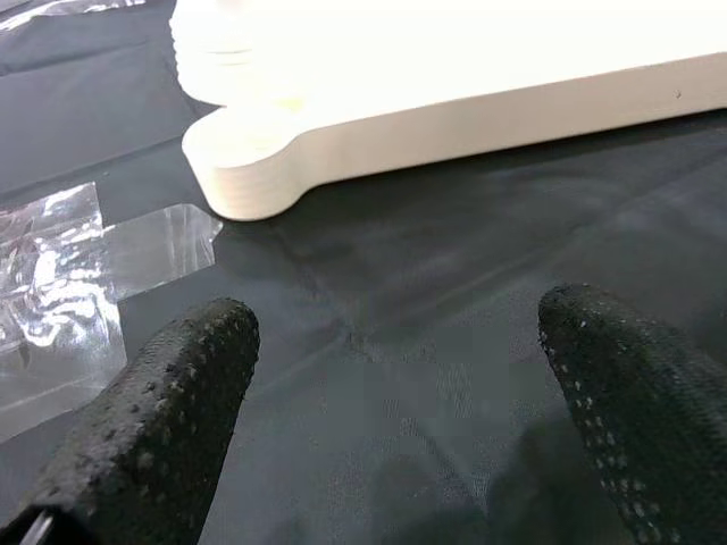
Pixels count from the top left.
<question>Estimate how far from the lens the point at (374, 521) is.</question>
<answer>5.2 inches</answer>
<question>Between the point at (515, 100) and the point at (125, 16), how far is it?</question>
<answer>16.3 inches</answer>
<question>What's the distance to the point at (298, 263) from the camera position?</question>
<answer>8.0 inches</answer>
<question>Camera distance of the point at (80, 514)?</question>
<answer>2.0 inches</answer>
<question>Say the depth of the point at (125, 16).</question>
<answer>17.5 inches</answer>
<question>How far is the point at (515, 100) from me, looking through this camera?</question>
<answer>8.6 inches</answer>
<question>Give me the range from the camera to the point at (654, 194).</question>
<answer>8.5 inches</answer>
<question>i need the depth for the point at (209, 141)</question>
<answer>8.1 inches</answer>
